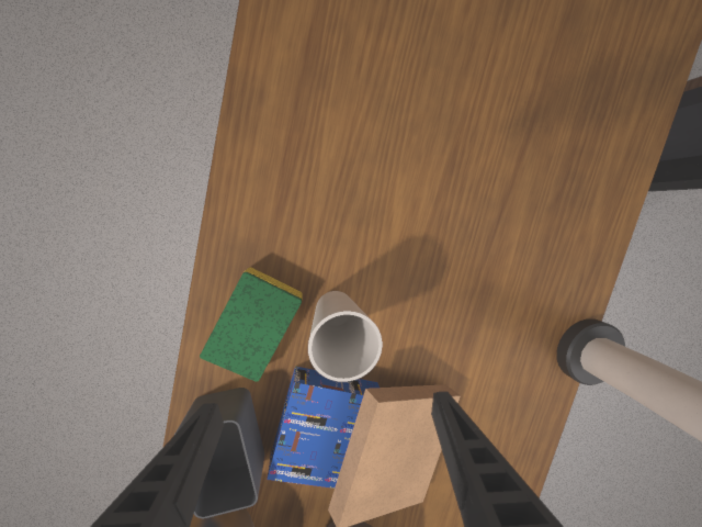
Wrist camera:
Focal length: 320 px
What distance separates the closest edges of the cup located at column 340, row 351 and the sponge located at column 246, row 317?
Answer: 2 cm
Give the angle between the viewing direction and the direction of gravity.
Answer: 12 deg
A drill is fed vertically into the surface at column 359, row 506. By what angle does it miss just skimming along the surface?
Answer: 68 deg
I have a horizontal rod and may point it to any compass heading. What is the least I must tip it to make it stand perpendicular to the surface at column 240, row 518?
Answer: 20 deg
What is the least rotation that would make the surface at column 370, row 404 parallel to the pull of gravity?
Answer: 22 deg
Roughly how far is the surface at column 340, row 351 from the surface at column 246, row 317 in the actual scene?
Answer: 11 cm
